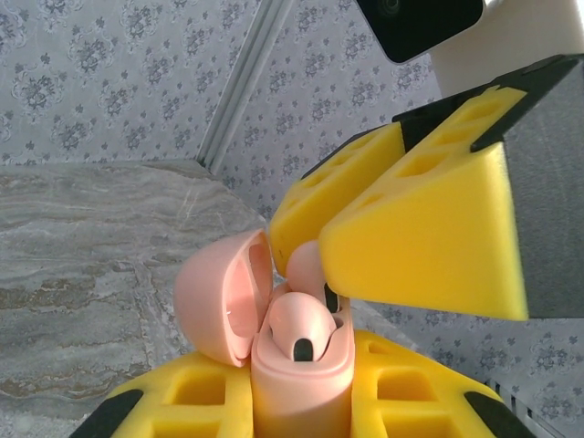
The depth of the lid is 2.5 inches.
The span of the pink earbud at (x=303, y=326) from edge to edge is 0.5 inches.
The distance of the pink earbud at (x=303, y=326) from the lid at (x=224, y=285) is about 0.6 inches.
